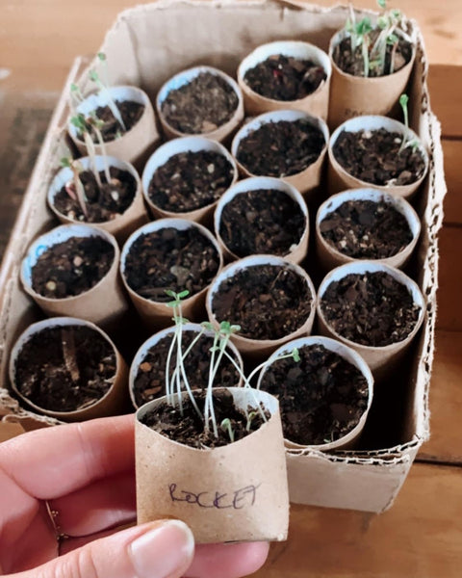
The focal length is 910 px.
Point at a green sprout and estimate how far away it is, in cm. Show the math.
Location: (106, 89)
Endpoints: (97, 55), (123, 131)
Size in pixels = sqrt((123 - 97)**2 + (131 - 55)**2) = 80 px
True size ~ 3.9 cm
Depth = focal length * true size / size in pixels = 910 * 3.9 / 80 = 44.4 cm
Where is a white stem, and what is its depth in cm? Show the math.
Location: (91, 157)
Endpoints: (86, 131), (100, 190)
Size in pixels = sqrt((100 - 86)**2 + (190 - 131)**2) = 61 px
True size ~ 2.8 cm
Depth = focal length * true size / size in pixels = 910 * 2.8 / 61 = 41.8 cm
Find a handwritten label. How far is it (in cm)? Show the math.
Location: (216, 497)
Endpoints: (170, 496), (255, 498)
Size in pixels = sqrt((255 - 170)**2 + (498 - 496)**2) = 85 px
True size ~ 2.7 cm
Depth = focal length * true size / size in pixels = 910 * 2.7 / 85 = 28.9 cm
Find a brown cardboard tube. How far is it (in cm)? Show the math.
Location: (216, 480)
Endpoints: (137, 472), (285, 486)
Size in pixels = sqrt((285 - 137)**2 + (486 - 472)**2) = 149 px
True size ~ 4.8 cm
Depth = focal length * true size / size in pixels = 910 * 4.8 / 149 = 29.3 cm
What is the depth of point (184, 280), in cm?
40.4
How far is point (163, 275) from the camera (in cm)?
40.8
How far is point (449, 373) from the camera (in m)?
0.389
